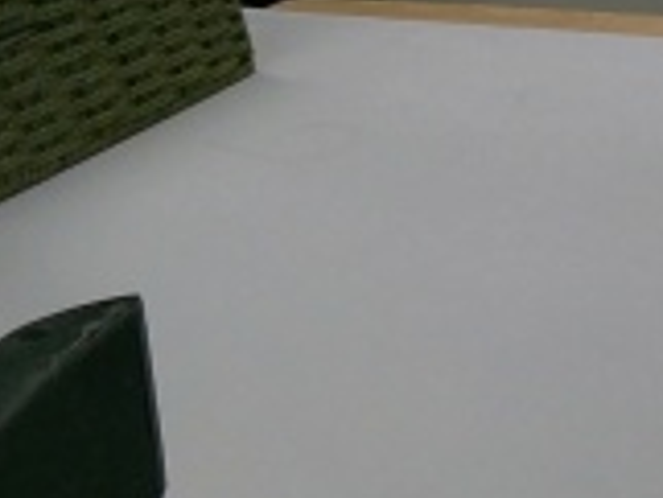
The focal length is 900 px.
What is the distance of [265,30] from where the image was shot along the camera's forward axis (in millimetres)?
645

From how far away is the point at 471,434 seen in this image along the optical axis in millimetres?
245

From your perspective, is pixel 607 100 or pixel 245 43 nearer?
pixel 607 100

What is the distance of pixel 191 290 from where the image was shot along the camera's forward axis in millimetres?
353

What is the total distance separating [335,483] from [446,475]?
0.030 m

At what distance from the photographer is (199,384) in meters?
0.299

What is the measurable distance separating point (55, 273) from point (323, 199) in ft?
0.364

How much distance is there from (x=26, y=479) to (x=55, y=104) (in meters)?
0.425

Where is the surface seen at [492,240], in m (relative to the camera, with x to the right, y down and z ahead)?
(0.061, -0.003, 0.333)

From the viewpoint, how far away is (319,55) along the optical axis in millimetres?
571

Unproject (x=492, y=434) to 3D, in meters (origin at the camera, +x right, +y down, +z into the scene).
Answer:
(0.045, 0.051, 0.243)

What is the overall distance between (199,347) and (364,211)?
0.096 meters

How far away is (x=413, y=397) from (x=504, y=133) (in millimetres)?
185

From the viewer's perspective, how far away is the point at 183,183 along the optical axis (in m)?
0.442

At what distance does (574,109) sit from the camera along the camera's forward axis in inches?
16.54

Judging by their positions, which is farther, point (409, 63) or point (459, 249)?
point (409, 63)

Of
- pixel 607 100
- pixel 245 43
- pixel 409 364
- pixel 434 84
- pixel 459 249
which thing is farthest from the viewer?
pixel 245 43

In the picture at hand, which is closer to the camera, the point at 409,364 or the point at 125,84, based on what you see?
the point at 409,364

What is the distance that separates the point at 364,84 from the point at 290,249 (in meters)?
0.178

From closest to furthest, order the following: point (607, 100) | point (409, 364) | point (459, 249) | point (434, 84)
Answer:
point (409, 364) → point (459, 249) → point (607, 100) → point (434, 84)

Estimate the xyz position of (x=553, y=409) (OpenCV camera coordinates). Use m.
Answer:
(0.063, 0.045, 0.245)

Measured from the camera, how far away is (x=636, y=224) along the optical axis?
1.044 feet

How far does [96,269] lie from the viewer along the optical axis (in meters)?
0.386
